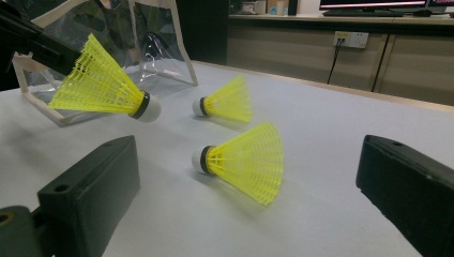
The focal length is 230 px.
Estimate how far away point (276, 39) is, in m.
1.662
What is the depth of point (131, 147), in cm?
8.2
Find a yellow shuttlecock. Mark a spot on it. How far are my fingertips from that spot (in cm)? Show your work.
Where the fingertips would meet: at (245, 146), depth ≈ 11.2 cm
Yellow shuttlecock: at (230, 160), depth ≈ 19.0 cm
Forward = object depth - fingertip depth = 19.0 - 11.2 = 7.8 cm
Right of the fingertips ≈ -0.5 cm
Down from the fingertips ≈ 1.7 cm
Distance = sqrt(forward^2 + right^2 + down^2) = sqrt(7.8^2 + (-0.5)^2 + 1.7^2) = 8.0 cm
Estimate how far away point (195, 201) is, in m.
0.193
